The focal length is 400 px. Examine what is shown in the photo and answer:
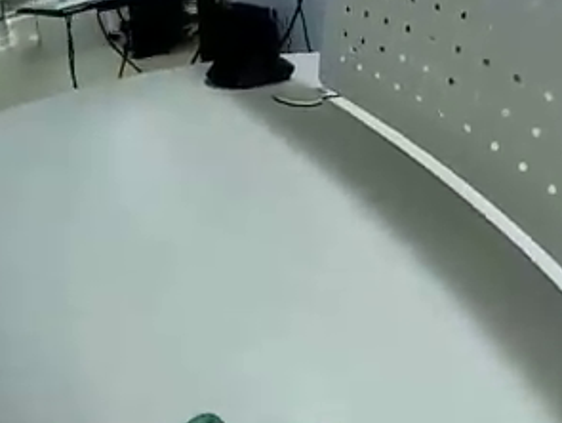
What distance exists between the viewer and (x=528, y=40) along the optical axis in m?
0.20

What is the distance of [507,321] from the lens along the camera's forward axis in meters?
0.19

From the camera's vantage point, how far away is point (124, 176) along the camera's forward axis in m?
0.27

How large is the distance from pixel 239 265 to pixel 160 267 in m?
0.04

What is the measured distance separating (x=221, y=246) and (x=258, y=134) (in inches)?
5.63

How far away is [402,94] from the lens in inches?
12.48

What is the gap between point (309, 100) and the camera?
0.40m

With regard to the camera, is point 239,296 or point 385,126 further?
point 385,126

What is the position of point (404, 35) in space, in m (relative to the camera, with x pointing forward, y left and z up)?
(0.294, -0.103, 0.143)

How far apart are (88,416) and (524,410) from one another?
0.645ft

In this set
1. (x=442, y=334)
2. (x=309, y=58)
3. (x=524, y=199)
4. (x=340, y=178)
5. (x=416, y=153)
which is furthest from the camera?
(x=309, y=58)

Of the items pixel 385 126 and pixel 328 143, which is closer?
pixel 328 143

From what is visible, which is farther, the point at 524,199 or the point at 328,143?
the point at 328,143

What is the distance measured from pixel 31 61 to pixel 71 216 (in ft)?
13.52

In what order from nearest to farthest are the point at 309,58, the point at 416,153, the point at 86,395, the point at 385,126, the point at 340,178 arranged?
the point at 86,395, the point at 340,178, the point at 416,153, the point at 385,126, the point at 309,58

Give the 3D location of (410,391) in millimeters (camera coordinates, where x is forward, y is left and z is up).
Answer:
(157, -59, -75)

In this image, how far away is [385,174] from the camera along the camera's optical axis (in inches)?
11.77

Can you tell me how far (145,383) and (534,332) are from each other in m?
0.20

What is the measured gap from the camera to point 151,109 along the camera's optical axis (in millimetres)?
368

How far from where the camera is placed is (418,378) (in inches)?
6.38

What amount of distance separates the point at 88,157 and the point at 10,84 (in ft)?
11.36

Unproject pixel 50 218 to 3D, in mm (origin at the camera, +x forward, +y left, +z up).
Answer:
(228, 147, -1)

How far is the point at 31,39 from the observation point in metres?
3.90
